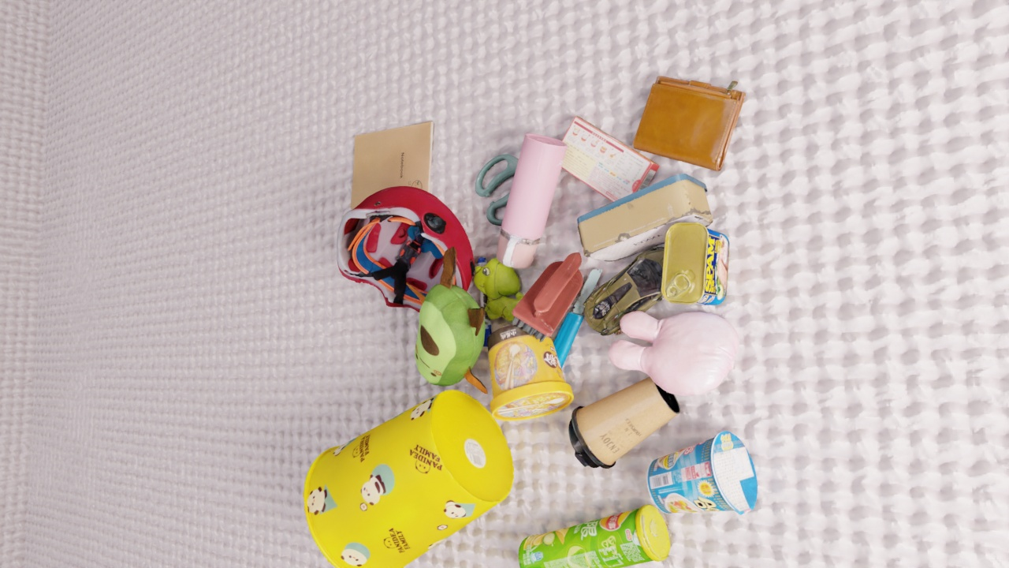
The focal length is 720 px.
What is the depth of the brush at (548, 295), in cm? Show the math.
Edges: (576, 252), (530, 334)
Physical size across the line of sight ~ 13.3 cm
Size in the image = sqrt((576 - 530)**2 + (334 - 252)**2) = 94 px
Distance = focal length * physical size / size in the image = 720 * 13.3 / 94 = 101.9 cm
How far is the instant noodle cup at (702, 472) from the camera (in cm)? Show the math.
Edges: (647, 472), (755, 472)
Physical size across the line of sight ~ 13.5 cm
Size in the image = 755 - 647 = 108 px
Distance = focal length * physical size / size in the image = 720 * 13.5 / 108 = 90.0 cm
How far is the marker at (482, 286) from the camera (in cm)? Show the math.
Edges: (482, 256), (484, 346)
Physical size across the line of sight ~ 14.6 cm
Size in the image = sqrt((484 - 482)**2 + (346 - 256)**2) = 90 px
Distance = focal length * physical size / size in the image = 720 * 14.6 / 90 = 116.8 cm
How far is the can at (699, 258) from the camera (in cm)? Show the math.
Edges: (693, 222), (693, 304)
Physical size across the line of sight ~ 10.4 cm
Size in the image = 304 - 222 = 82 px
Distance = focal length * physical size / size in the image = 720 * 10.4 / 82 = 91.3 cm
